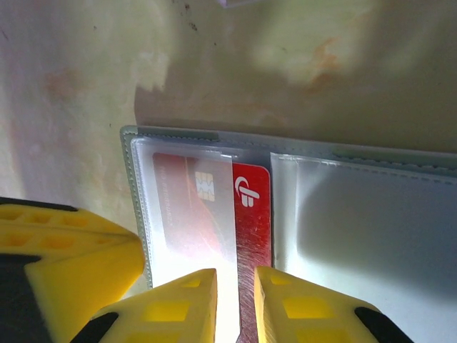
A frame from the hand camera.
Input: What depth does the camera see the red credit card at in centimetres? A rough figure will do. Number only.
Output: 10
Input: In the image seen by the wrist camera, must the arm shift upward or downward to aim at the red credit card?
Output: up
